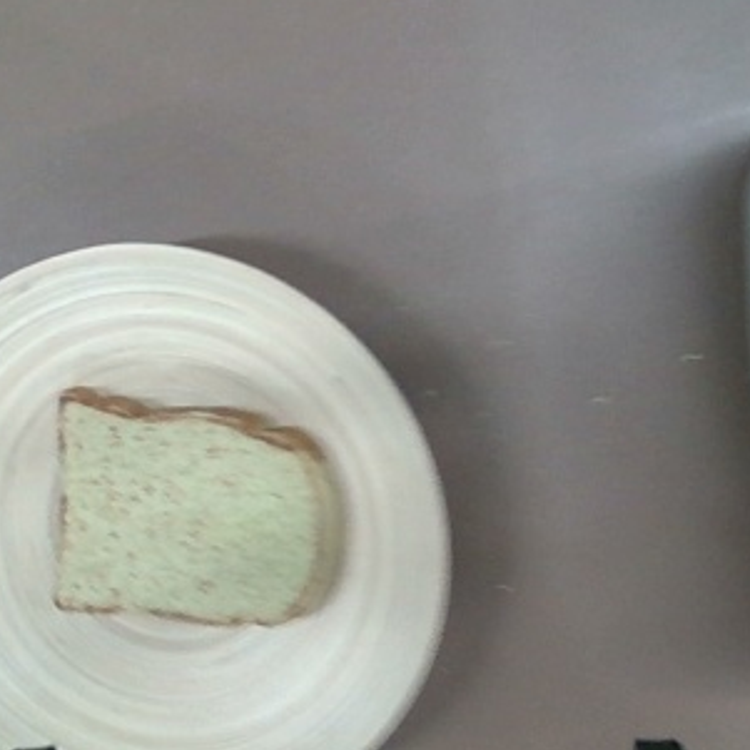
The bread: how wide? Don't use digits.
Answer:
Fifteen centimetres.
